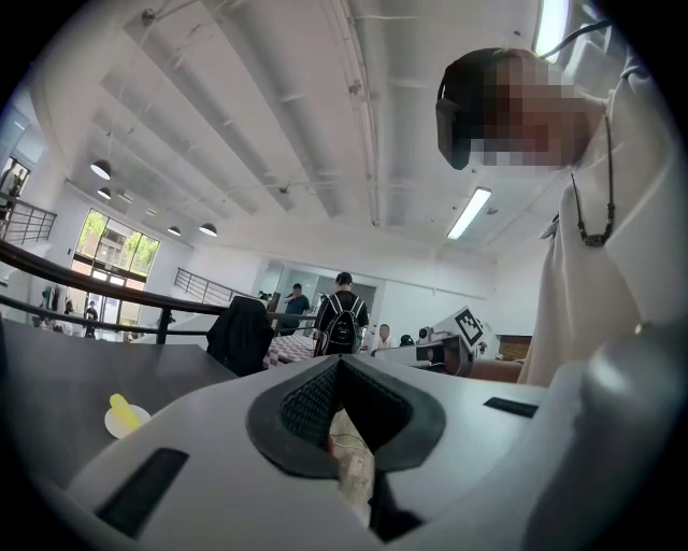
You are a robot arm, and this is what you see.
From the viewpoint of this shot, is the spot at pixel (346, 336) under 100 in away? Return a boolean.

True

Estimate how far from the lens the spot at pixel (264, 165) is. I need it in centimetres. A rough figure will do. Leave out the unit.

285

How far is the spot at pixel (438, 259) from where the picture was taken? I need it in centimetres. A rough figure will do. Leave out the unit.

357

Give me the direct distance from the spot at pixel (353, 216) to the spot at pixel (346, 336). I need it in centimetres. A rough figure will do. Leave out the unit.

326

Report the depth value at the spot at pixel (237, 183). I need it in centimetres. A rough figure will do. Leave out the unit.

333

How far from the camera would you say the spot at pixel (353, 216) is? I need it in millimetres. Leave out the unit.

3949

